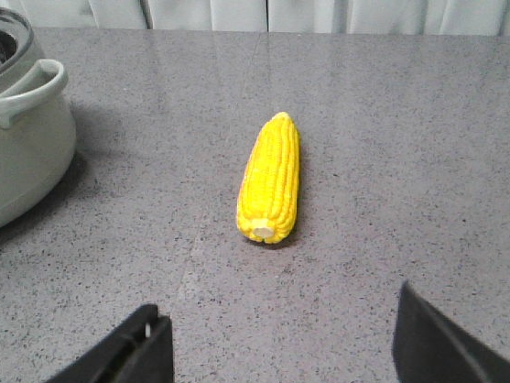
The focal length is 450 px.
1. In the direction the gripper is pointing, how far off is the pot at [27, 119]? In centimetres, please. Use a full sentence.
Projected onto the approach axis, the distance from the fingertips to the pot comes to 27.4 cm.
2. Does the end effector have to travel left to line up with the pot?
Yes
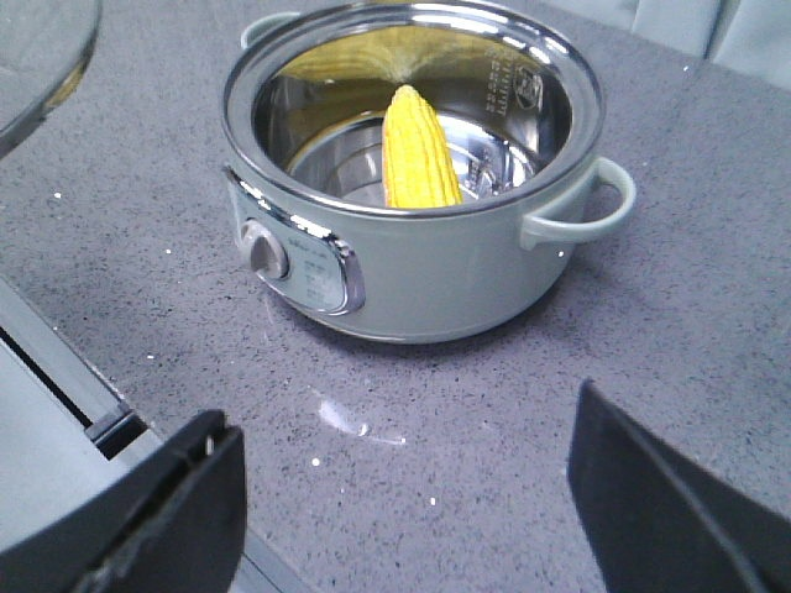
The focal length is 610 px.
3. In the direction the gripper is pointing, how far off is the pot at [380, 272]? In centimetres, please. Use a full sentence.
Projected onto the approach axis, the distance from the fingertips to the pot comes to 21.9 cm.
4. Does the end effector have to travel left to line up with the corn at [422, 179]?
No
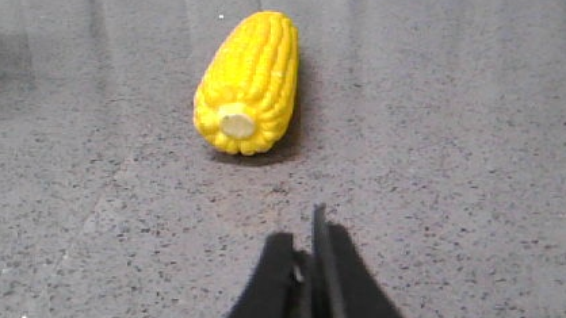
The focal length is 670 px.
5. In the direction the gripper is pointing, how far off is the corn? In centimetres, please. Use a full sentence.
Projected onto the approach axis, the distance from the fingertips to the corn comes to 20.8 cm.
6. Does the end effector have to travel left to line up with the corn?
Yes
